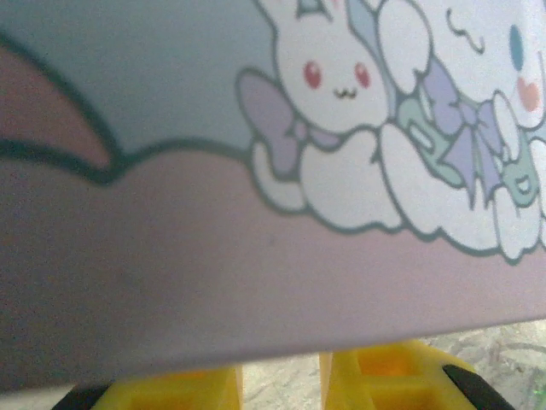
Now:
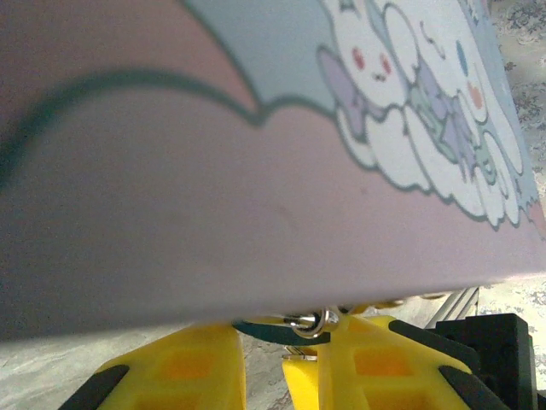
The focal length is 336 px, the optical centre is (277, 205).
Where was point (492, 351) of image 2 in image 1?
out of view
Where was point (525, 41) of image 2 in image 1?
out of view
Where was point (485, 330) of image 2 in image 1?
out of view
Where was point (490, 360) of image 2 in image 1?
out of view
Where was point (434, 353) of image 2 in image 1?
on the gripper
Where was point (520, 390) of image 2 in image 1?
out of view
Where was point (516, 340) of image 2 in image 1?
out of view
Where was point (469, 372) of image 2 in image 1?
on the gripper
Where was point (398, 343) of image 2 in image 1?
on the gripper
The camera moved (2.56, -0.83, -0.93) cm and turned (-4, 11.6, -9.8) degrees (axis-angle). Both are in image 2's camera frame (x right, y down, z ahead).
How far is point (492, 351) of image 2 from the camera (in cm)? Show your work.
In image 1: out of view, so can't triangulate
Depth by eye ~ 14.4 cm
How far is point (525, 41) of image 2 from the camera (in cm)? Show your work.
In image 1: out of view, so can't triangulate
Depth by eye ~ 44.7 cm
